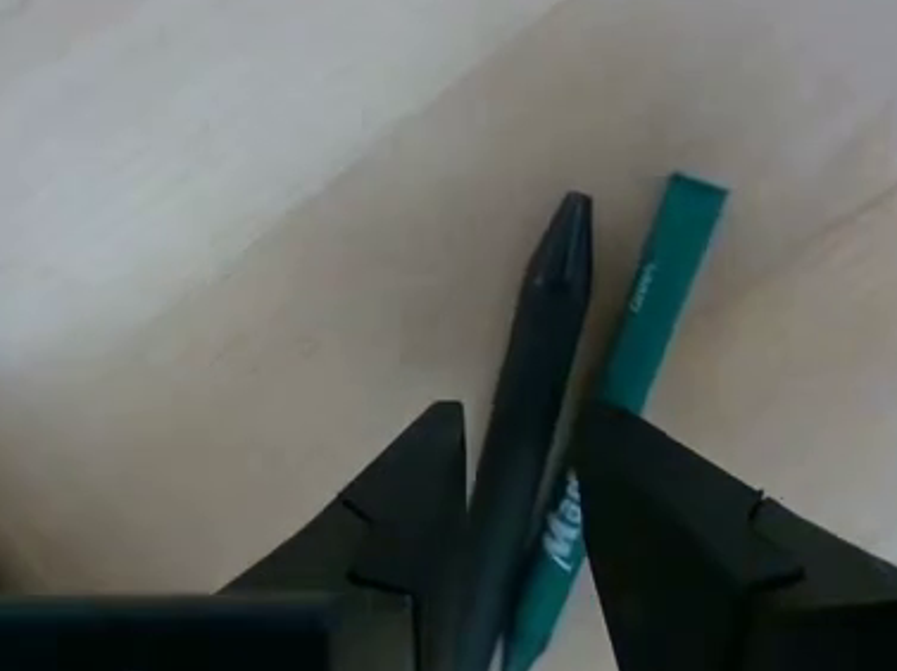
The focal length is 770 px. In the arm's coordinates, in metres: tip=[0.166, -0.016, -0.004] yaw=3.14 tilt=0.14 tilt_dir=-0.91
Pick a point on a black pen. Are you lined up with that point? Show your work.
Black pen: at (529, 424)
Spot straight below the gripper: (516, 434)
Gap right in the picture ≈ 0.002 m
Gap up in the picture ≈ 0.002 m
Picture right, in the arm's axes = (cos(yaw), sin(yaw)) = (cos(3.14), sin(3.14)) = (-1.000, 0.002)
Picture up, in the arm's axes = (-sin(yaw), cos(yaw)) = (-0.002, -1.000)
Move = gap right × picture right + gap up × picture up = 0.002 × (-1.000, 0.002) + 0.002 × (-0.002, -1.000) = (-0.002, -0.002) m
New position = tip + move = (0.166, -0.016) + (-0.002, -0.002) = (0.164, -0.018) m
Length of the move = √((-0.002)² + (-0.002)²) = 0.003 m
Lined up (within 0.02 m)? 0.003 < 0.02, so yes
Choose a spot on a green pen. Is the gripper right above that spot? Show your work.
Green pen: at (653, 324)
Spot straight below the gripper: (516, 434)
Gap right in the picture ≈ 0.019 m
Gap up in the picture ≈ 0.017 m
Picture right, in the arm's axes = (cos(yaw), sin(yaw)) = (cos(3.14), sin(3.14)) = (-1.000, 0.002)
Picture up, in the arm's axes = (-sin(yaw), cos(yaw)) = (-0.002, -1.000)
Move = gap right × picture right + gap up × picture up = 0.019 × (-1.000, 0.002) + 0.017 × (-0.002, -1.000) = (-0.019, -0.017) m
New position = tip + move = (0.166, -0.016) + (-0.019, -0.017) = (0.147, -0.033) m
Length of the move = √((-0.019)² + (-0.017)²) = 0.025 m
Lined up (within 0.02 m)? 0.025 ≥ 0.02, so no
